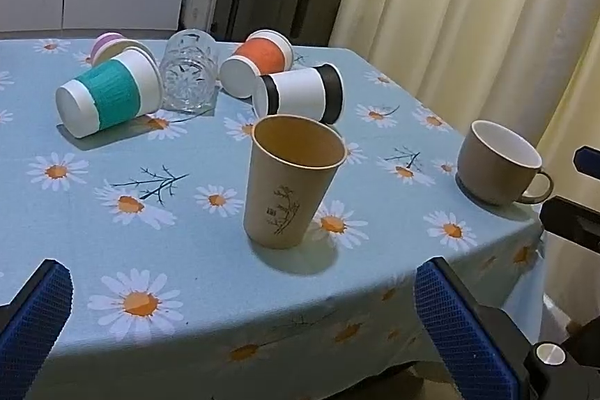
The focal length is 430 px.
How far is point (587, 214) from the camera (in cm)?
15.8
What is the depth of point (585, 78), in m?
0.743
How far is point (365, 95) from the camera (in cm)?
64.5
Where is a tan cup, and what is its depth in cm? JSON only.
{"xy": [296, 179], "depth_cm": 28.8}
